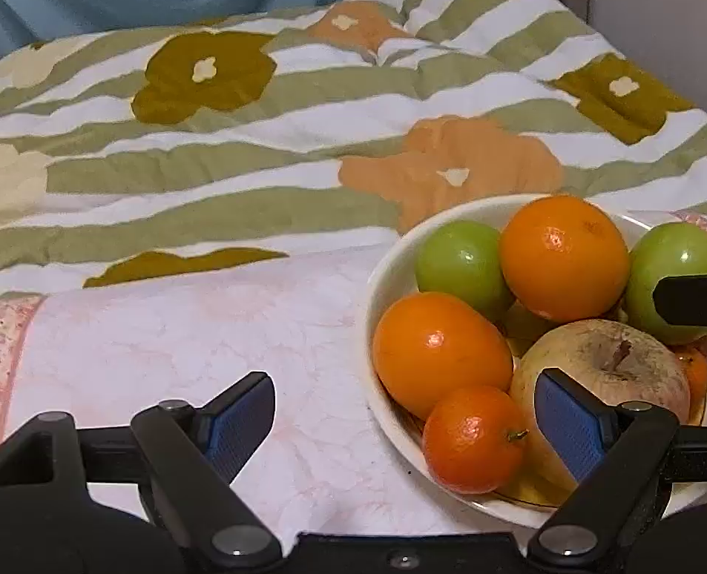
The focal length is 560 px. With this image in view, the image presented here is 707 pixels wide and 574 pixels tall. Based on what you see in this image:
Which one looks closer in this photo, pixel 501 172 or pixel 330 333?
pixel 330 333

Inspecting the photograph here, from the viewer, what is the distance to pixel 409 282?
287mm

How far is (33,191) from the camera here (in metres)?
0.697

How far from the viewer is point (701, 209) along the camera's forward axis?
563 mm

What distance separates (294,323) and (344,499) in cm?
10.5

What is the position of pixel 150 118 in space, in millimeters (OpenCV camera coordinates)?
(-327, -263, 814)

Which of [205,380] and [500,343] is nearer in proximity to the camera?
[500,343]

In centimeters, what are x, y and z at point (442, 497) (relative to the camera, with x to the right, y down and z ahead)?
(3.7, 9.2, 22.7)

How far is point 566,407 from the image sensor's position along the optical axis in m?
0.120

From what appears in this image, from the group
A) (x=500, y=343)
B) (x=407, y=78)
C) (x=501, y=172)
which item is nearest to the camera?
(x=500, y=343)

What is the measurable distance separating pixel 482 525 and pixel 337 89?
675 millimetres

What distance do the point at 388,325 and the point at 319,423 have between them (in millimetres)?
65

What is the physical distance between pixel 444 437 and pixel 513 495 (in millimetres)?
46

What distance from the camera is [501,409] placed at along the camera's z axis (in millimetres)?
187

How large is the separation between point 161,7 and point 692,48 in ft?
4.186

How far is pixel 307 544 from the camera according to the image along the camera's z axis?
0.065 meters

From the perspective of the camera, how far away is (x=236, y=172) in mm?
704

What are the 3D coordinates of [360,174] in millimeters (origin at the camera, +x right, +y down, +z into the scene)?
(7, -140, 685)

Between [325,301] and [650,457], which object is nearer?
[650,457]

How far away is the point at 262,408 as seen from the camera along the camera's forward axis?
142 mm

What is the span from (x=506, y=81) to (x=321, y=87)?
0.275 m

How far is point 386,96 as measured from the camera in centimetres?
76.2

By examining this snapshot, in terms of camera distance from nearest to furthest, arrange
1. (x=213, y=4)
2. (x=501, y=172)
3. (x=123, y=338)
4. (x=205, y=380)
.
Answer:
(x=205, y=380), (x=123, y=338), (x=501, y=172), (x=213, y=4)
